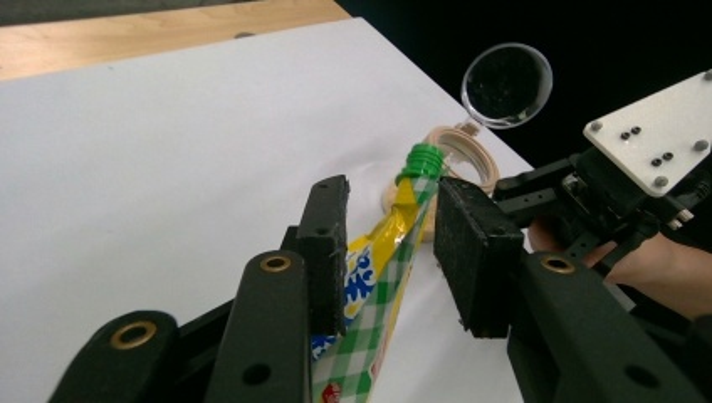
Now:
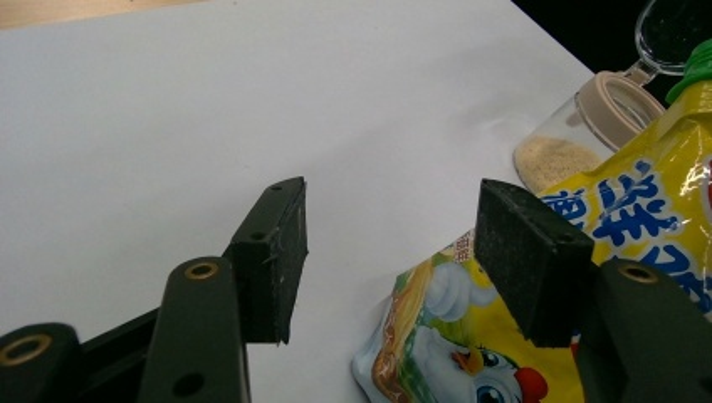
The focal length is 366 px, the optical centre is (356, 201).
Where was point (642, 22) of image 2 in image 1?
[466, 86]
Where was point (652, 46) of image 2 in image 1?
[477, 104]
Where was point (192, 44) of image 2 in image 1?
[56, 112]
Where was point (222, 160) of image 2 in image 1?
[80, 227]
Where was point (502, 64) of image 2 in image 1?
[381, 110]
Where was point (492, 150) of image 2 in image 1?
[362, 192]
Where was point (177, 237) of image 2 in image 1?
[21, 309]
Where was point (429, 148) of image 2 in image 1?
[298, 196]
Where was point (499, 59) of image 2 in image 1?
[378, 105]
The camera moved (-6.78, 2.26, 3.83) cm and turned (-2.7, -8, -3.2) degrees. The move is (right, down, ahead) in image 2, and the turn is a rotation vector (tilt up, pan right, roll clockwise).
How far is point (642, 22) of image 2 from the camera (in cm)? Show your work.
Same point in image 1: (466, 86)
Lens distortion: small
With the camera's turn undone = (466, 86) rotated by (2.7, 8, 3.2) degrees = (534, 68)
Disparity in x = 534 - 642 = -108 px
Pixels from centre = 534 - 356 = 178 px
Depth = (focal length * move right - pixels from centre * move ahead) / disparity = (366 * (-6.78) - 178 * 3.83) / (-108) = (-2481.48 - 681.74) / (-108) = -3163.22 / (-108) = 29.3 cm
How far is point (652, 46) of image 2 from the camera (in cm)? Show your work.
Same point in image 1: (477, 104)
Lens distortion: small
With the camera's turn undone = (477, 104) rotated by (2.7, 8, 3.2) degrees = (545, 88)
Disparity in x = 545 - 652 = -107 px
Pixels from centre = 545 - 356 = 189 px
Depth = (focal length * move right - pixels from centre * move ahead) / disparity = (366 * (-6.78) - 189 * 3.83) / (-107) = (-2481.48 - 723.87) / (-107) = -3205.35 / (-107) = 30.0 cm
